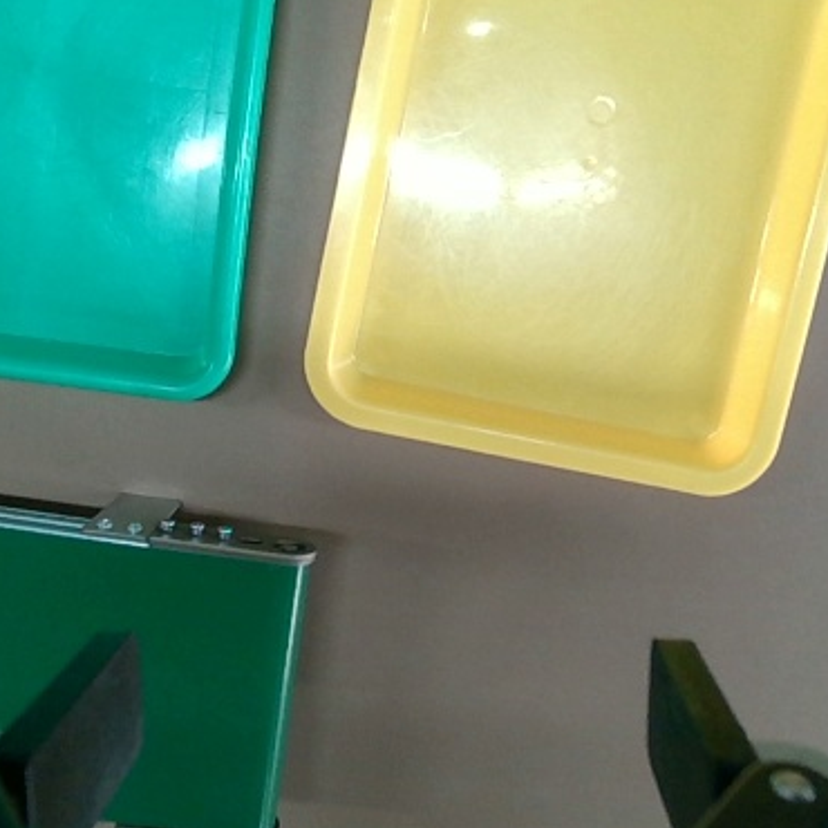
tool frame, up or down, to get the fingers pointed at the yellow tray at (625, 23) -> up
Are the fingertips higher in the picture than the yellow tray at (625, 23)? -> no
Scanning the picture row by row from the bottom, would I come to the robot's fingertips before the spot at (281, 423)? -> yes
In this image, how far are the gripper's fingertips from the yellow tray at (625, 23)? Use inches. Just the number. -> 15.9
